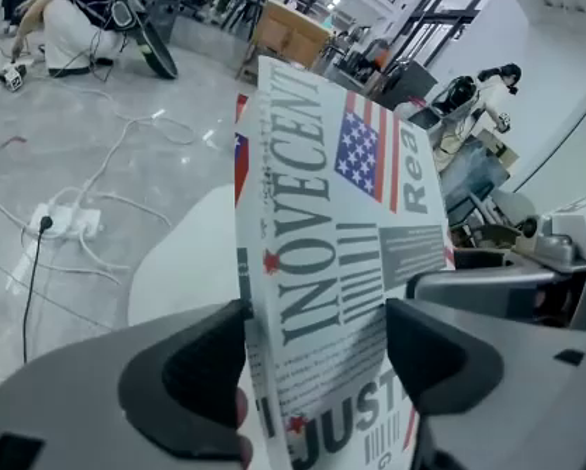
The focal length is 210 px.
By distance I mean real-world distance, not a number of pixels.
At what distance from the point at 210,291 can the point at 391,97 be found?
113.81 inches

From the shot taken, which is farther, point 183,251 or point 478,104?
point 478,104

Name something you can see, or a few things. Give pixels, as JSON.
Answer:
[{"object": "book", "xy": [328, 251]}]

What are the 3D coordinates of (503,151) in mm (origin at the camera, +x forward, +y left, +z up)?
(1373, -1993, 723)

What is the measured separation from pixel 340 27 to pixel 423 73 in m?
4.589

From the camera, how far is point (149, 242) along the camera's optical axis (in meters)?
0.582

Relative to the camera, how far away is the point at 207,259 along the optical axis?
41.2 centimetres

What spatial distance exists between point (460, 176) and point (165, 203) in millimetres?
2003

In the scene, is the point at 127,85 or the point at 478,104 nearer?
the point at 127,85

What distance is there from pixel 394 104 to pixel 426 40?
9.577 feet

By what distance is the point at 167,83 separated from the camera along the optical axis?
3.548 ft

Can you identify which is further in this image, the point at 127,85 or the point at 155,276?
the point at 127,85

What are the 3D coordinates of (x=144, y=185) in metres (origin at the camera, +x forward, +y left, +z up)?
(0.666, 0.528, 0.159)

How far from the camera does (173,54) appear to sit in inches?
54.62

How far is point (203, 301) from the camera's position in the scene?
1.212 feet

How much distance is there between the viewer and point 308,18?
46.55 inches

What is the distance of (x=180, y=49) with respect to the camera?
1517 millimetres

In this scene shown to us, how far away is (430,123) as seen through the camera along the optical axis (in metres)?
1.393
